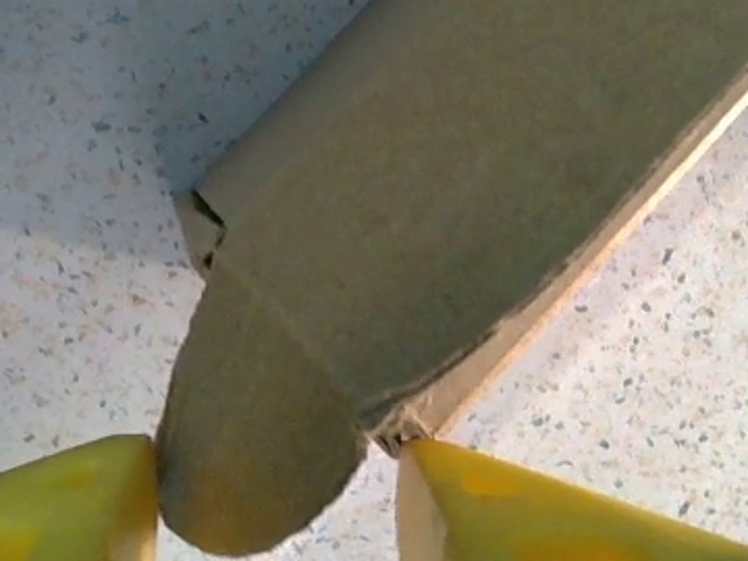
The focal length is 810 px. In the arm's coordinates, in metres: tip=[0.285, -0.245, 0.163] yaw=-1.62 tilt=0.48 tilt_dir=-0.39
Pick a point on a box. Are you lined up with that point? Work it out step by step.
Box: at (462, 156)
Going straight down, the gripper lands at: (196, 289)
Error right in the image: about 0.019 m
Error up in the image: about 0.037 m
Image right, in the arm's axes = (cos(yaw), sin(yaw)) = (cos(-1.62), sin(-1.62)) = (-0.049, -0.999)
Image up, in the arm's axes = (-sin(yaw), cos(yaw)) = (0.999, -0.049)
Move = error right * image right + error up * image up = 0.019 * (-0.049, -0.999) + 0.037 * (0.999, -0.049) = (0.036, -0.021) m
New position = tip + move = (0.285, -0.245) + (0.036, -0.021) = (0.321, -0.266) m
Length of the move = sqrt(0.036^2 + (-0.021)^2) = 0.042 m
Lined up (within 0.02 m)? 0.042 >= 0.02, so no
